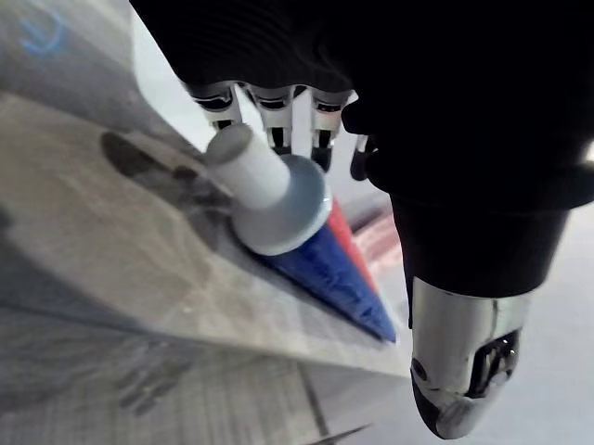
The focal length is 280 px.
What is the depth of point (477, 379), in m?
0.063
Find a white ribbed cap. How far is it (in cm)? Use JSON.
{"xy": [239, 159], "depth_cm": 8.2}
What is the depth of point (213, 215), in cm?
8.5
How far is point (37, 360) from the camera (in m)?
0.038
